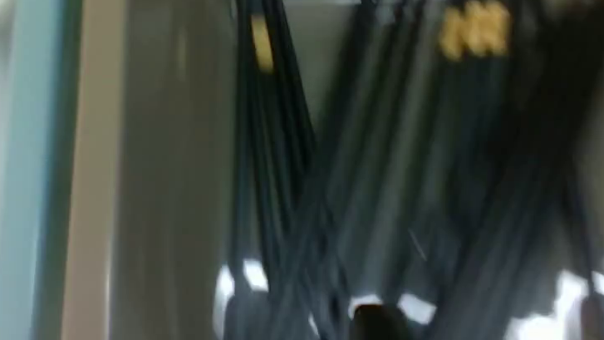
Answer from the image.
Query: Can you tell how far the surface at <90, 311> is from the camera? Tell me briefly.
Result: The camera depth at the surface at <90, 311> is 21.7 centimeters.
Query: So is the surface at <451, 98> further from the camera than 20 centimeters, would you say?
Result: Yes.
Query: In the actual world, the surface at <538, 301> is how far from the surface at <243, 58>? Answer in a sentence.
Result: The distance of the surface at <538, 301> from the surface at <243, 58> is about 15.0 centimeters.
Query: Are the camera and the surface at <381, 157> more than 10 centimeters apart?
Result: Yes.
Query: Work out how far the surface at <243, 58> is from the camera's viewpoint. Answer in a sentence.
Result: The z-distance from the camera to the surface at <243, 58> is 31.4 centimeters.
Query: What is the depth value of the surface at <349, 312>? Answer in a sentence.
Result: As far as I can tell, the surface at <349, 312> is 29.1 centimeters from the camera.
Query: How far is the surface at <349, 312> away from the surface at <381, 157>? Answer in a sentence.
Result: The straight-line distance between the surface at <349, 312> and the surface at <381, 157> is 6.3 centimeters.
